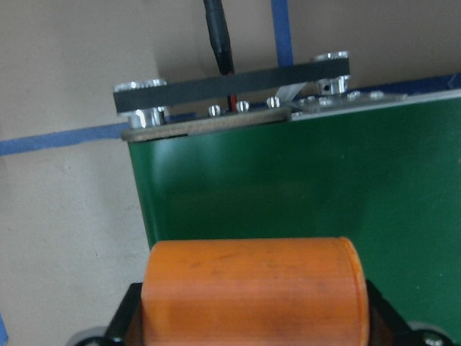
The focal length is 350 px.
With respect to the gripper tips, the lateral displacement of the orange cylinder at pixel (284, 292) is 1.1 cm to the right.
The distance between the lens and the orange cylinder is 12.9 cm.
